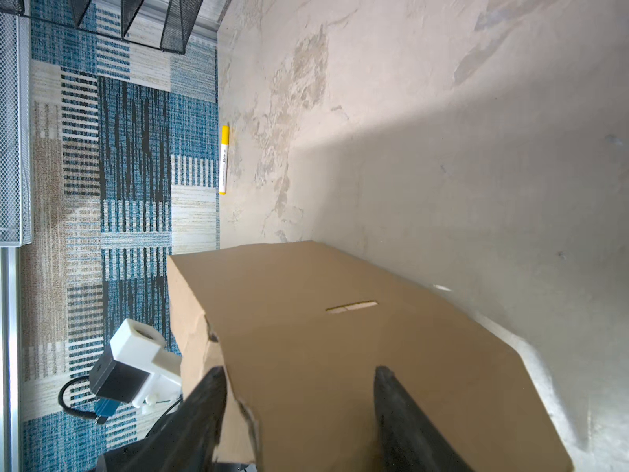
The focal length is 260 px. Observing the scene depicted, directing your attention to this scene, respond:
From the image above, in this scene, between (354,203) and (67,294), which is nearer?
(354,203)

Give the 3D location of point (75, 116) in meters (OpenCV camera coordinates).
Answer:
(-0.514, -0.238, 0.534)

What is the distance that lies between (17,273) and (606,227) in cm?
80.2

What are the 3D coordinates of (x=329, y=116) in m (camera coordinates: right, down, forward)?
(0.015, -0.123, 0.294)

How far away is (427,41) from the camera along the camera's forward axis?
0.659 feet

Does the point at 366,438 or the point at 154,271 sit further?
the point at 154,271

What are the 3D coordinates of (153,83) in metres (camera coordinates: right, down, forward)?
(-0.389, -0.344, 0.613)

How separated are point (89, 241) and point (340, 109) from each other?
24.20 inches

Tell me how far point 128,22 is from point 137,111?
0.17m

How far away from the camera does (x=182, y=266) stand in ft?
0.63

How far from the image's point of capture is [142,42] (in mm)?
578

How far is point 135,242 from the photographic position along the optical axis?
2.009ft

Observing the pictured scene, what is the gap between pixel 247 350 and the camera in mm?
109

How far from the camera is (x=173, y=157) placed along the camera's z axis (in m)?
0.65

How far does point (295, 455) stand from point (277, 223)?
1.104 feet

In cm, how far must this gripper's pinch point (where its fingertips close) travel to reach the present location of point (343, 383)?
2.0

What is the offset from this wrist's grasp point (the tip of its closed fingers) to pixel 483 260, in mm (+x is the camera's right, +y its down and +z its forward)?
(112, -36, 80)

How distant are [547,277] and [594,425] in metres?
0.07

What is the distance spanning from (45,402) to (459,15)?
892 millimetres

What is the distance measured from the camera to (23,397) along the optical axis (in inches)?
20.15

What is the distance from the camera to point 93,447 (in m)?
0.59

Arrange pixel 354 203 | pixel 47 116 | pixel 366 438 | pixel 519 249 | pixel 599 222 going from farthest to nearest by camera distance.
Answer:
pixel 47 116, pixel 354 203, pixel 519 249, pixel 599 222, pixel 366 438

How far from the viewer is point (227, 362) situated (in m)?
0.10

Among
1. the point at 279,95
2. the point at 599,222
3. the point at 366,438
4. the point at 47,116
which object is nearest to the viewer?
the point at 366,438

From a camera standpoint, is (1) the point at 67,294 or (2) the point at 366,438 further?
(1) the point at 67,294

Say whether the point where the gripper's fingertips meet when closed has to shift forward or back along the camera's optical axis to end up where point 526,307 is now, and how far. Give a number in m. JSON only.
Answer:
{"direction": "forward", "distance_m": 0.063}

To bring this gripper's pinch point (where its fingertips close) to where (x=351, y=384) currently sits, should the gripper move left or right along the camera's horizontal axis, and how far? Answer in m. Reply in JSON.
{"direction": "right", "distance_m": 0.020}
